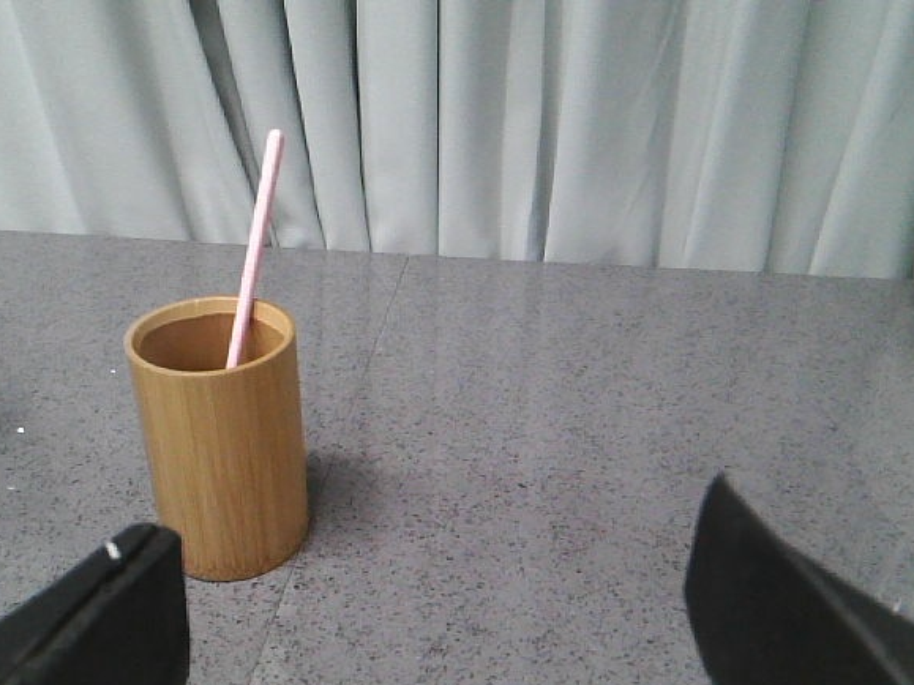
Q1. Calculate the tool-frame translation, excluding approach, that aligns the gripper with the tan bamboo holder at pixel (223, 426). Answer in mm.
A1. 96 to the left, 87 down

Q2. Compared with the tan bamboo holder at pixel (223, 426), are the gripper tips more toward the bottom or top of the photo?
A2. bottom

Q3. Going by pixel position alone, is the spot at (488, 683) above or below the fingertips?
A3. below

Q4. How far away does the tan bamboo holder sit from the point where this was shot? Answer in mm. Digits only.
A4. 367

